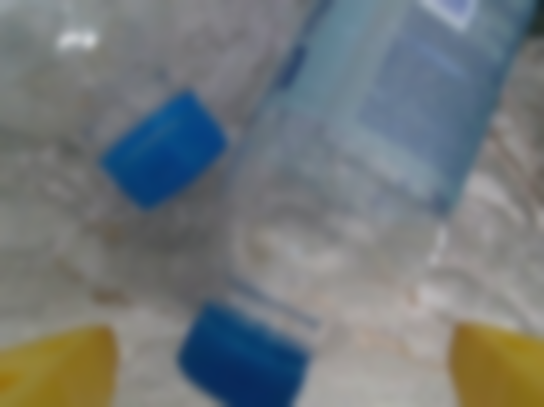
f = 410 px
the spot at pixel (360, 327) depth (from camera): 14.6 cm
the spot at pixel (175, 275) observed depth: 13.0 cm
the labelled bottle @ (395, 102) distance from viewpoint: 9.2 cm
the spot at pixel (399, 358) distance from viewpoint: 15.0 cm
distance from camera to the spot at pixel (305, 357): 9.8 cm
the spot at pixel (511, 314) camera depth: 16.5 cm
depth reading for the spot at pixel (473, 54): 9.7 cm
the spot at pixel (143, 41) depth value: 9.2 cm
